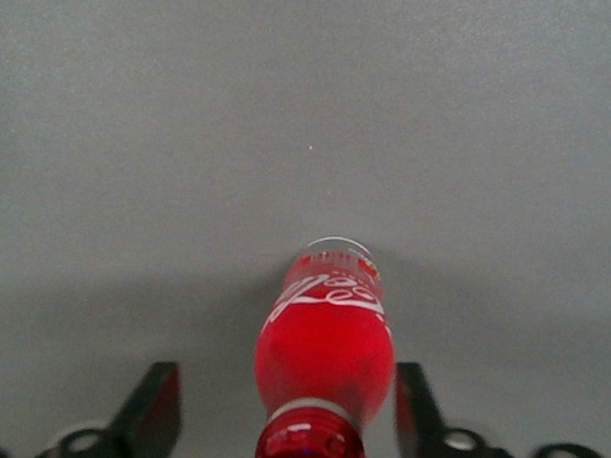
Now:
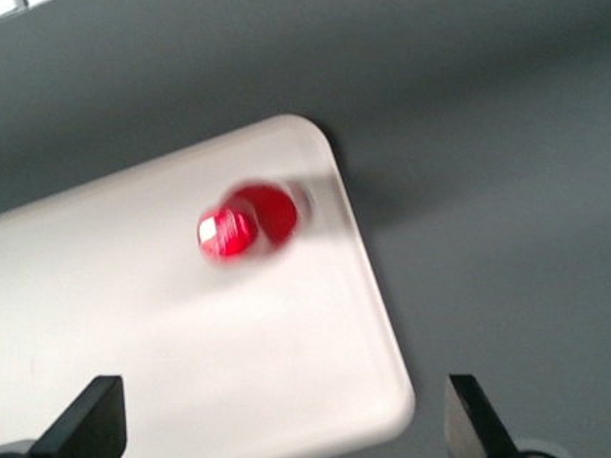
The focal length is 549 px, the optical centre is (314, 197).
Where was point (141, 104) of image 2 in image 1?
out of view
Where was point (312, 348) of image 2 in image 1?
out of view
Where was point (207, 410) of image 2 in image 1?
out of view
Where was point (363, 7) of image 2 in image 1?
out of view
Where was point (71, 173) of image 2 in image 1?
out of view
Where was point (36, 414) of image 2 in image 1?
out of view
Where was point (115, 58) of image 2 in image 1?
out of view
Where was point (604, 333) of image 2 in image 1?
[250, 157]
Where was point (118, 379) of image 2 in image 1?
on the gripper
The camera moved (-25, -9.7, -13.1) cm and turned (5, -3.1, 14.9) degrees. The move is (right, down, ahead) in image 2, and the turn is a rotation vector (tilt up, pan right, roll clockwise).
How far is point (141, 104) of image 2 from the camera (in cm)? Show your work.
In image 1: out of view, so can't triangulate
Estimated depth ≈ 45.3 cm
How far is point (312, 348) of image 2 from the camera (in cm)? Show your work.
In image 1: out of view, so can't triangulate
Estimated depth ≈ 44.5 cm
